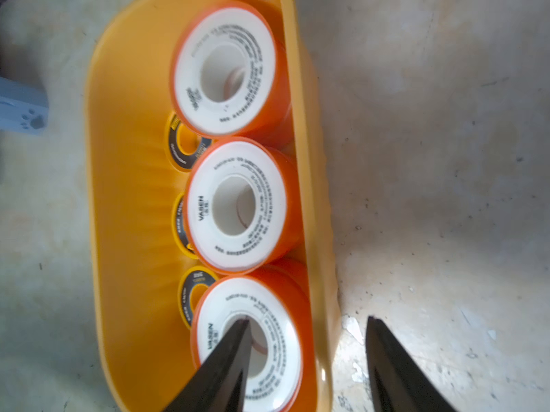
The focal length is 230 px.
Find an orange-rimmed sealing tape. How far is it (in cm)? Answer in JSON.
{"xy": [218, 208], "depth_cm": 13.5}
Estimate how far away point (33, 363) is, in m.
0.330
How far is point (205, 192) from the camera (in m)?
0.135
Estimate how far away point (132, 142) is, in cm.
17.4
